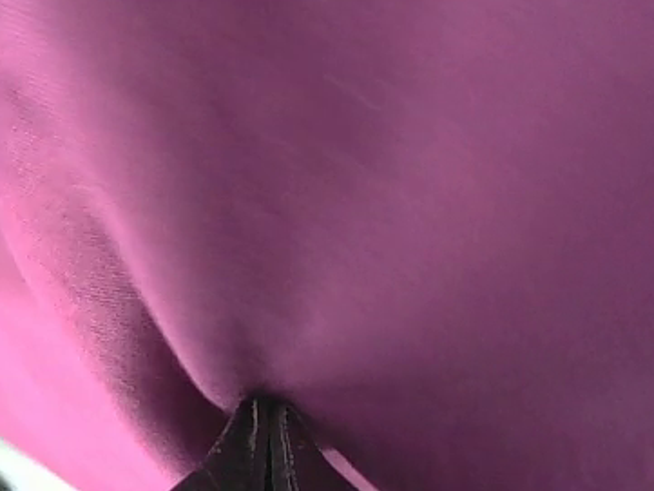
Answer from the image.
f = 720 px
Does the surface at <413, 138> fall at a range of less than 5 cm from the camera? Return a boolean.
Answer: False
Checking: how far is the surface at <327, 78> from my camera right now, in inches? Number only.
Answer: 4
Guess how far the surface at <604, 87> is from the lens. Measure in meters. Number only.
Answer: 0.09
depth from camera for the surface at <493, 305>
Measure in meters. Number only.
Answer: 0.11
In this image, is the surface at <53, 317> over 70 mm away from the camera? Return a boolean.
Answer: True
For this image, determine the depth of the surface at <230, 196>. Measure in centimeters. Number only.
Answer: 12
